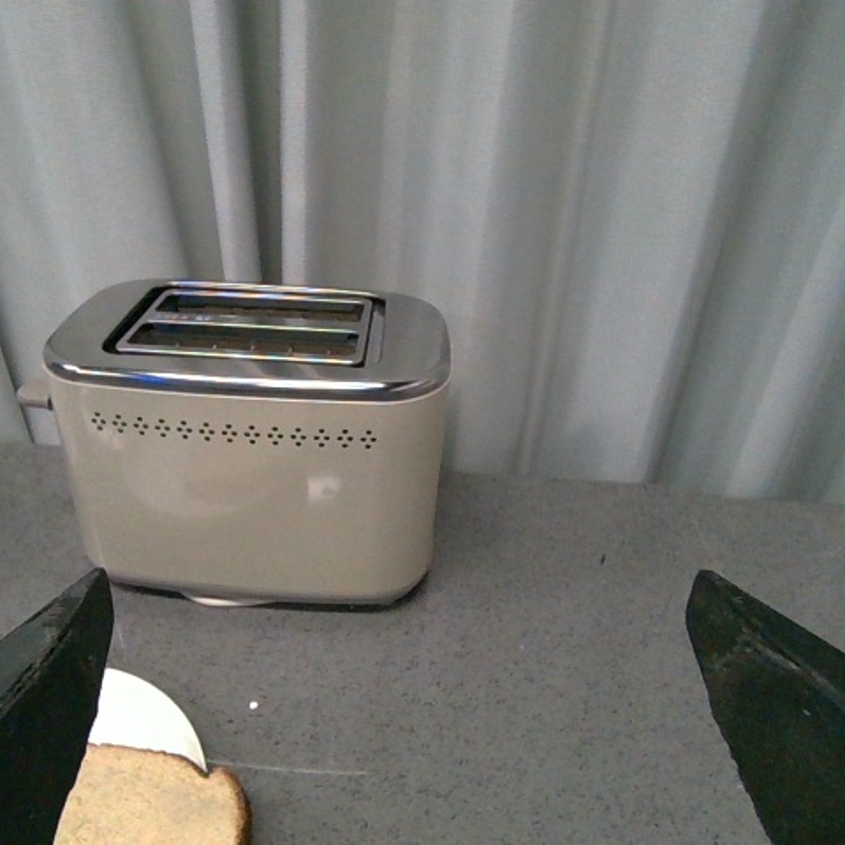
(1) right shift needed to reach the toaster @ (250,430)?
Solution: no
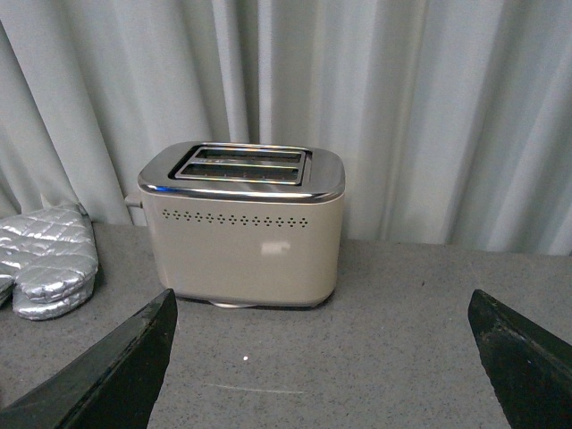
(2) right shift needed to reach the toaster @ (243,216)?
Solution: no
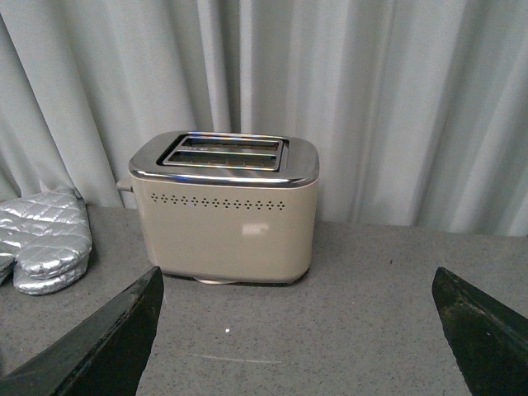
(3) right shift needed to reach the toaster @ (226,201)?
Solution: no
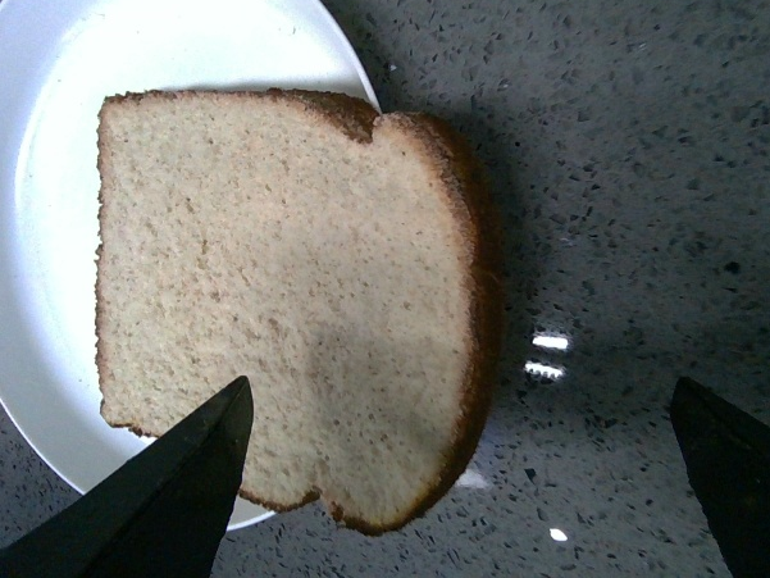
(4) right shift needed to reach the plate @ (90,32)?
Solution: no
